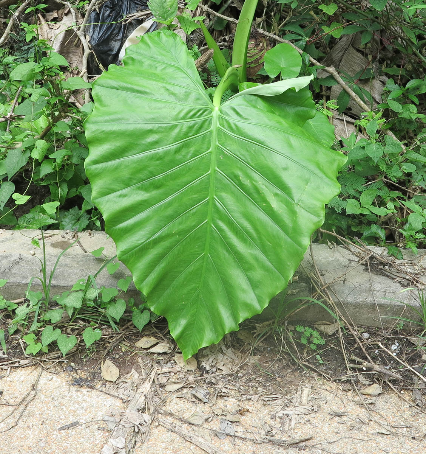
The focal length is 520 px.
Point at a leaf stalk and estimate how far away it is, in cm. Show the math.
Pixel: (226, 84)
Edges: (213, 105), (236, 68)
Apparent span = √((236 - 213)² + (105 - 68)²) = 44 px
Physical span ≈ 9.2 cm
Depth = focal length · physical span / apparent span = 520 · 9.2 / 44 = 108.7 cm
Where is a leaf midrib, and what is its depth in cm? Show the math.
Pixel: (210, 190)
Edges: (201, 295), (217, 107)
Apparent span = √((217 - 201)² + (295 - 107)²) = 189 px
Physical span ≈ 34.3 cm
Depth = focal length · physical span / apparent span = 520 · 34.3 / 189 = 94.4 cm
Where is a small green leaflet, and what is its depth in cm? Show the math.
Pixel: (283, 61)
Edges: (264, 59), (301, 63)
Apparent span = √((301 - 264)² + (63 - 59)²) = 37 px
Physical span ≈ 8.2 cm
Depth = focal length · physical span / apparent span = 520 · 8.2 / 37 = 115.2 cm
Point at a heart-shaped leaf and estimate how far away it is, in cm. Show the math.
Pixel: (205, 188)
Edges: (144, 36), (255, 313)
Apparent span = √((255 - 144)² + (313 - 36)²) = 298 px
Physical span ≈ 54.3 cm
Depth = focal length · physical span / apparent span = 520 · 54.3 / 298 = 94.8 cm
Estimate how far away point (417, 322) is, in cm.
113.0
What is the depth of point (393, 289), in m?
1.16
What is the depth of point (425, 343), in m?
1.11
